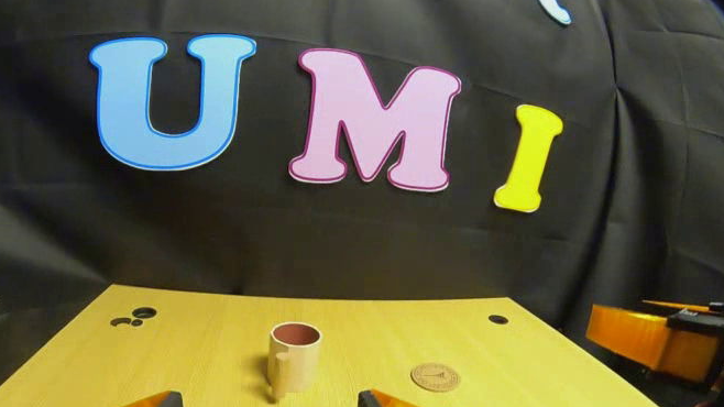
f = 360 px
**quick q: point (x=471, y=77) under 2 metres from the cam? (Y/N)**
Y

**quick q: point (x=274, y=345) under 0.7 metres from the cam? (Y/N)**
Y

**quick q: point (x=485, y=147) under 0.32 metres from the cam? (Y/N)**
N

**quick q: point (x=99, y=193) under 1 metre from the cam? (Y/N)**
Y

**quick q: point (x=373, y=220) under 1 metre from the cam? (Y/N)**
Y

**quick q: point (x=496, y=52) under 1 metre from the cam? (Y/N)**
Y

**What is the Euclidean distance between point (x=485, y=147) and point (x=496, y=52)?**
approx. 0.271 metres

**From the camera, how far is point (x=65, y=395)?**
approx. 0.271 metres

